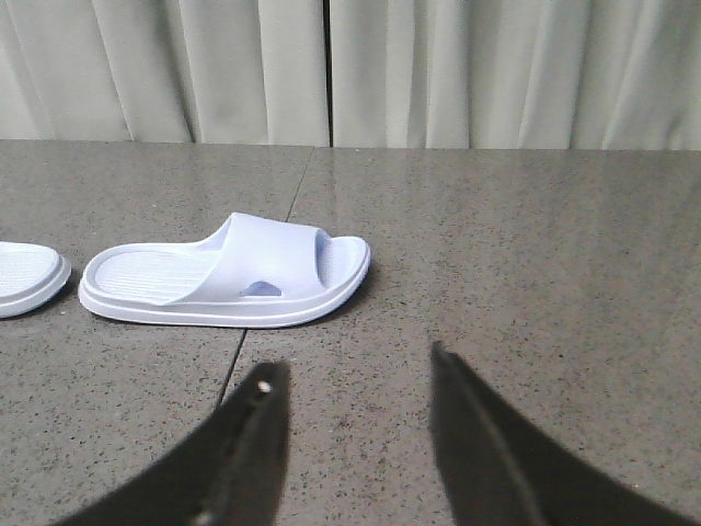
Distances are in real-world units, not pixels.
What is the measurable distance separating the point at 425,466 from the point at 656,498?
0.415ft

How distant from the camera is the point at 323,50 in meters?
0.698

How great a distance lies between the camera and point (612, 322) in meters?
0.427

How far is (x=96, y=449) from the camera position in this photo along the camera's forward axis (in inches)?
13.10

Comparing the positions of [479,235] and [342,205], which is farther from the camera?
[342,205]

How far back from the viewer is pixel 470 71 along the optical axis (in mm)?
705

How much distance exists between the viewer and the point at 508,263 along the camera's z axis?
0.502 meters

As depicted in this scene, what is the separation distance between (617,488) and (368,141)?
0.717 m

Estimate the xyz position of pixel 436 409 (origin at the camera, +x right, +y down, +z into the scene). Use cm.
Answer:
(1.8, 3.2, 11.0)

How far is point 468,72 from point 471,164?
0.119 m

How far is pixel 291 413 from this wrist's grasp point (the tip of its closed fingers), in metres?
0.252

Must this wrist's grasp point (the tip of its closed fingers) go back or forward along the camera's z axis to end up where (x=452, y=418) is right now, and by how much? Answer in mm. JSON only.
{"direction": "back", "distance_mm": 20}

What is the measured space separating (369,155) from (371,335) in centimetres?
37.4

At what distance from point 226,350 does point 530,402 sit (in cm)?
21.9

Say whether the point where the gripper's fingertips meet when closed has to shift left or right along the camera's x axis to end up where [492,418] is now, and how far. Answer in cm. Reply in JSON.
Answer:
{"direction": "right", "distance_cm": 2.0}

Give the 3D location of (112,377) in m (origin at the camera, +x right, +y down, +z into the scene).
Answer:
(-0.166, 0.090, 0.384)

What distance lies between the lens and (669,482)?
1.009 feet

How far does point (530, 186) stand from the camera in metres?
0.641

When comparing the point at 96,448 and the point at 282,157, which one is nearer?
the point at 96,448

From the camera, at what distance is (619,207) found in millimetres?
592

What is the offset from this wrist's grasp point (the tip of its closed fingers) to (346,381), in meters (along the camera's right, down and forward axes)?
(-0.003, 0.060, 0.261)

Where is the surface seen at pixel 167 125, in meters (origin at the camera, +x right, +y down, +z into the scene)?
(-0.255, -0.177, 0.768)

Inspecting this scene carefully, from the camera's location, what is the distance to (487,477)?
7.7 cm

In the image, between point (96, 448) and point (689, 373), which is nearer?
point (96, 448)

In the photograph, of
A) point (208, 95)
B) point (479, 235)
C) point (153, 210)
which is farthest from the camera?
point (208, 95)

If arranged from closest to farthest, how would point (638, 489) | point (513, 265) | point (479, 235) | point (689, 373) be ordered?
point (638, 489) < point (689, 373) < point (513, 265) < point (479, 235)
